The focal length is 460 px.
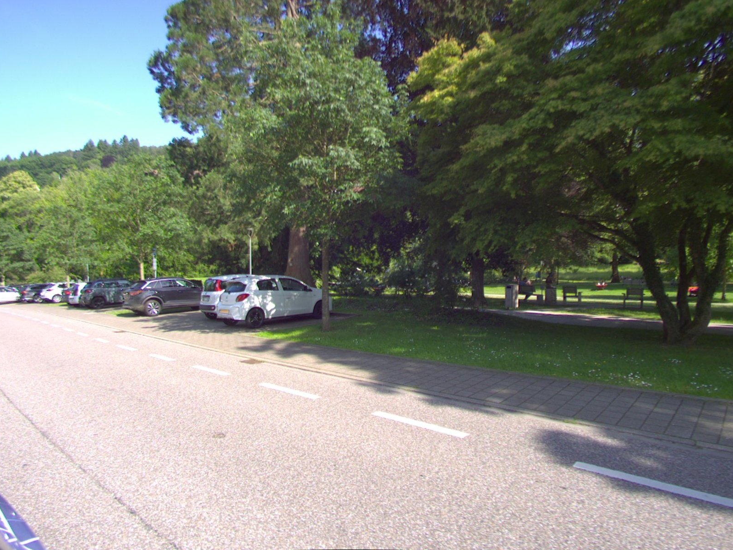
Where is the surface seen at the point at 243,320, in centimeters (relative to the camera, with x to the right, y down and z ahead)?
(-350, 124, 1286)

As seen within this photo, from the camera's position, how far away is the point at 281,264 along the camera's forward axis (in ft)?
123

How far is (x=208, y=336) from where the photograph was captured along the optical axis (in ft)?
39.8

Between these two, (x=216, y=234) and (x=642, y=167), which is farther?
(x=216, y=234)

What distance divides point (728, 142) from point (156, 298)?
18769 millimetres

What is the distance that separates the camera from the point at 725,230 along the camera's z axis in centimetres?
898

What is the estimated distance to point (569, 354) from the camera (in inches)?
310

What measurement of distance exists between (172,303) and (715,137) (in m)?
18.7

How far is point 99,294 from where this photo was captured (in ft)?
82.0

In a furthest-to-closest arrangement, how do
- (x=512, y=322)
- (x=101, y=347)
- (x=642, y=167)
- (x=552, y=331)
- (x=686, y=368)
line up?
(x=512, y=322), (x=552, y=331), (x=101, y=347), (x=642, y=167), (x=686, y=368)

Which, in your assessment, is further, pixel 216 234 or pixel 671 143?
pixel 216 234

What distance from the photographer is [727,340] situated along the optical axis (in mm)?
10855

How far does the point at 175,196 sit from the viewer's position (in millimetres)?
23649

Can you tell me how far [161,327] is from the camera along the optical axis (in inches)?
580

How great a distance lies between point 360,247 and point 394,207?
1496 cm

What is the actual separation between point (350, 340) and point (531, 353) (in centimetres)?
376

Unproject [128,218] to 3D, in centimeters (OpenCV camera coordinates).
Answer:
(-1115, -259, 2113)

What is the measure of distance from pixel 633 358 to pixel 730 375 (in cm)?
141

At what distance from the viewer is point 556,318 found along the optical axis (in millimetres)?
15580

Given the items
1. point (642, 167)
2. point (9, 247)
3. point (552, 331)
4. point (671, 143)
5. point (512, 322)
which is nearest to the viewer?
point (671, 143)

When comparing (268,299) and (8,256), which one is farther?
(8,256)

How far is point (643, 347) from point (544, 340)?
183 cm

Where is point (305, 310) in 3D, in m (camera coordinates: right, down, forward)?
(-1.92, 1.10, 14.38)
